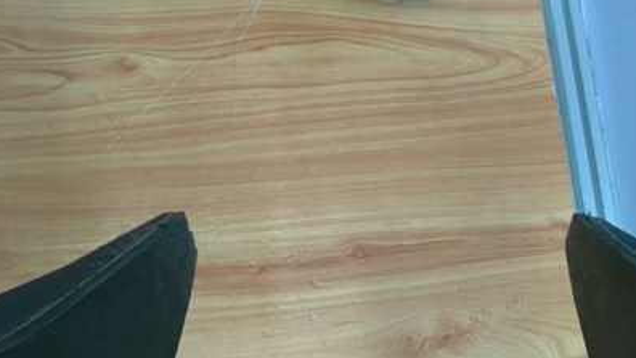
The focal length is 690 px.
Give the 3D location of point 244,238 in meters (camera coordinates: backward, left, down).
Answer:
(-0.375, 0.038, 0.031)

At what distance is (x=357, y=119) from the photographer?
0.400 m

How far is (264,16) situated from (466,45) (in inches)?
5.03

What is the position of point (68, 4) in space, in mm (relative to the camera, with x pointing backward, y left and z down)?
(-369, 129, -91)

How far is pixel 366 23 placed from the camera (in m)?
0.411

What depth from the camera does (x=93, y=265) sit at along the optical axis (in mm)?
115

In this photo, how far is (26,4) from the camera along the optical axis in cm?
36.4

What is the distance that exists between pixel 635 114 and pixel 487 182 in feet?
0.427

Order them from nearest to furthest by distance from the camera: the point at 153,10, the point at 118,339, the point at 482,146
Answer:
the point at 118,339 → the point at 153,10 → the point at 482,146

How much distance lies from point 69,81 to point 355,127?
154 mm

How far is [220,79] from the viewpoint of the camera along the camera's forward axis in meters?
0.384

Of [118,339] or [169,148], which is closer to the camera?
[118,339]

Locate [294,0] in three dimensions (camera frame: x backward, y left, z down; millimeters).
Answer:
(-401, 13, -104)

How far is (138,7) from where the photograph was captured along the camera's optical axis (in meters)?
0.378

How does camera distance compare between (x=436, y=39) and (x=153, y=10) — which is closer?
(x=153, y=10)

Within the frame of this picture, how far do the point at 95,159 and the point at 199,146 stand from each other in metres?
0.052

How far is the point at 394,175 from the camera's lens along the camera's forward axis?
1.317ft

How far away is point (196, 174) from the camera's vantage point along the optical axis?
373 millimetres

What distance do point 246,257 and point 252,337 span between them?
0.042 meters

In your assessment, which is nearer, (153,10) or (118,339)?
(118,339)

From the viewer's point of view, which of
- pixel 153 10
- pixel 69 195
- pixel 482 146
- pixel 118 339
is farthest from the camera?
pixel 482 146

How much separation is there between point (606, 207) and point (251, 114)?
0.829ft

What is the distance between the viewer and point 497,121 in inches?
16.68
